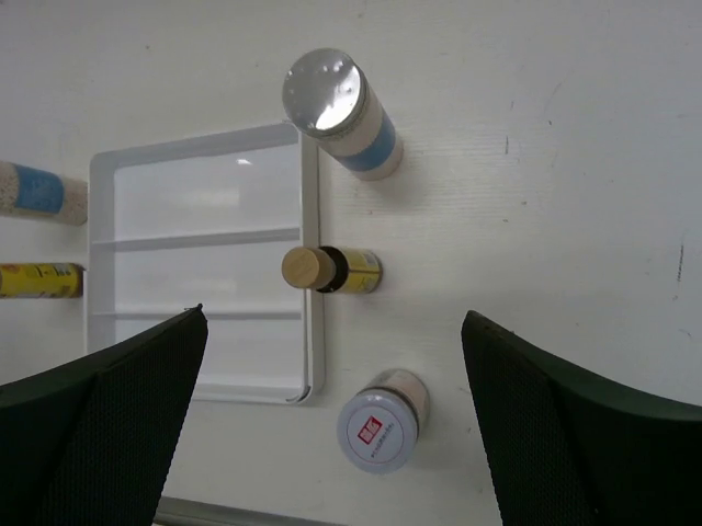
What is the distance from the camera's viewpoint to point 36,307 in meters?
0.548

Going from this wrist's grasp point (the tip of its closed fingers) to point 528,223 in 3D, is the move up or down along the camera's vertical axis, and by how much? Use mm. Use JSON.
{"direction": "up", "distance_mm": 58}

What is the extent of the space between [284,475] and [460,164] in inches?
14.16

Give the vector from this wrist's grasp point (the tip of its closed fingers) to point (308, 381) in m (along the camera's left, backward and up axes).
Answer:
(0.033, -0.246, -0.087)

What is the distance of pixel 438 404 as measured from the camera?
40.3 cm

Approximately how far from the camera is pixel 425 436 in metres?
0.406

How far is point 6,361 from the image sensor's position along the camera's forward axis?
56.2 centimetres

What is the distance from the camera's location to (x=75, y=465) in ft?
0.261

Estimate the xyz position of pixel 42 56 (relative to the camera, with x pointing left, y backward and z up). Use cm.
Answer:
(40.3, -55.4, 27.8)

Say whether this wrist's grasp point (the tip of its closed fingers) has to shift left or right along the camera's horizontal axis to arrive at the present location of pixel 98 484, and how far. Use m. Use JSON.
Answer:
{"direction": "left", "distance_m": 0.045}

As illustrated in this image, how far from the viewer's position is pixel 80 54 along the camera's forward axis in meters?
0.536

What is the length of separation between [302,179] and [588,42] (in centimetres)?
28.1

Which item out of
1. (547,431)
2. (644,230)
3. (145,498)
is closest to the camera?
(547,431)

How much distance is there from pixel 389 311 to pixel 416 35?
27.1 centimetres

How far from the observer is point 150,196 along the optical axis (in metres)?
0.497

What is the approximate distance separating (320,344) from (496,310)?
16.9 centimetres

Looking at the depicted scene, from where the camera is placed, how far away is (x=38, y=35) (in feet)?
1.825

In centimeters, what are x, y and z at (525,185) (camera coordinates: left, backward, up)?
(-15.7, -38.5, 7.5)

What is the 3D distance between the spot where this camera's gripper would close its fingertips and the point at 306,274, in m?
0.137

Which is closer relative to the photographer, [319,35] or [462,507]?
[462,507]

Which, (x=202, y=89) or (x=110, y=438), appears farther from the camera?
(x=202, y=89)

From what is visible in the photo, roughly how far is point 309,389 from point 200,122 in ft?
1.050

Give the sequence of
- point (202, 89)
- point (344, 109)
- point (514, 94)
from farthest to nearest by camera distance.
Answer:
point (202, 89), point (514, 94), point (344, 109)

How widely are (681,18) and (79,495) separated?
492mm

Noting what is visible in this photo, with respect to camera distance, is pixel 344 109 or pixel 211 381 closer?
pixel 344 109

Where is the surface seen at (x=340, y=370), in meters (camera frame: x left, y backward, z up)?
(0.011, -0.432, -0.102)

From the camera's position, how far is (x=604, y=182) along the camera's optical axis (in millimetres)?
366
